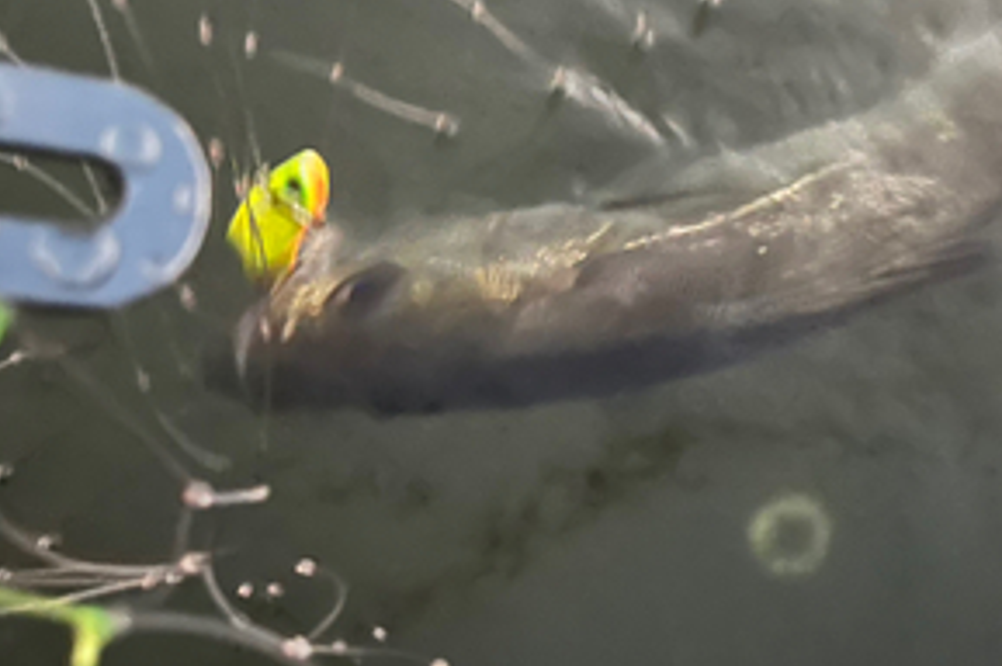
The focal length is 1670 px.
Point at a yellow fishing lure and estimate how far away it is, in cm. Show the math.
Position in the image: (279, 216)
Endpoints: (247, 272), (317, 154)
Span in the image = sqrt((317 - 247)^2 + (272 - 154)^2) = 137 px
True span: about 5.0 cm
Depth = focal length * true span / span in the image = 1670 * 5.0 / 137 = 60.9 cm
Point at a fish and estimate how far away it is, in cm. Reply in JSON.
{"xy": [733, 223], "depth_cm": 65.8}
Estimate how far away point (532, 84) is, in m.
0.658
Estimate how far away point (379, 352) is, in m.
0.610
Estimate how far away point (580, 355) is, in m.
0.622
